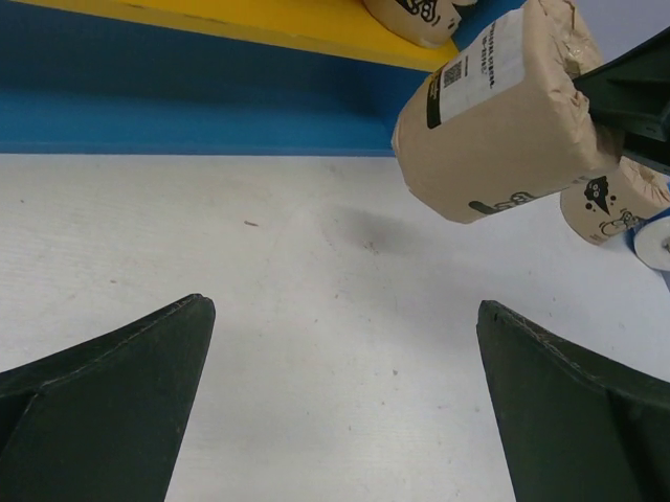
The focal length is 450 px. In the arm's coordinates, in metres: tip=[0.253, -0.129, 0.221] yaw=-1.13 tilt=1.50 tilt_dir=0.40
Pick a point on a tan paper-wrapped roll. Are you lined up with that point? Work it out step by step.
Tan paper-wrapped roll: pixel (498, 140)
Spot straight below the gripper: (195, 435)
Error right in the image ≈ 0.097 m
Error up in the image ≈ 0.136 m
Image right, in the arm's axes = (cos(yaw), sin(yaw)) = (cos(-1.13), sin(-1.13)) = (0.427, -0.904)
Image up, in the arm's axes = (-sin(yaw), cos(yaw)) = (0.904, 0.427)
Move = error right · image right + error up · image up = 0.097 · (0.427, -0.904) + 0.136 · (0.904, 0.427) = (0.164, -0.030) m
New position = tip + move = (0.253, -0.129) + (0.164, -0.030) = (0.417, -0.159) m
Length of the move = √(0.164² + (-0.030)²) = 0.167 m
Lined up (within 0.02 m)? 0.167 ≥ 0.02, so no
